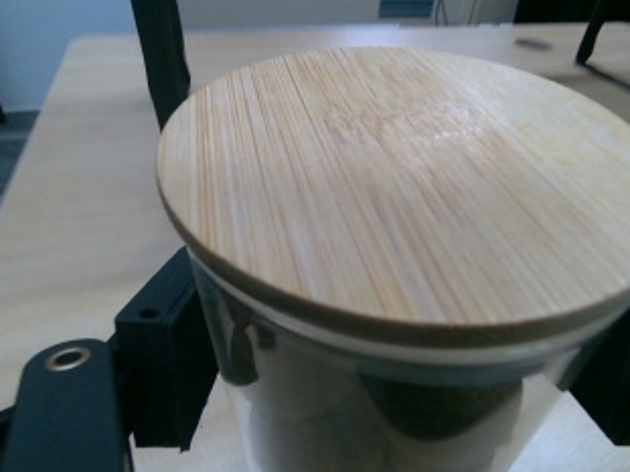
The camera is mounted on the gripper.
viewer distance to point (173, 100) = 10 inches
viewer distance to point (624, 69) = 22 inches
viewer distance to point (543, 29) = 27 inches
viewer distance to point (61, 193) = 12 inches
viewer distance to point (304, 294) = 2 inches
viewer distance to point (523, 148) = 3 inches
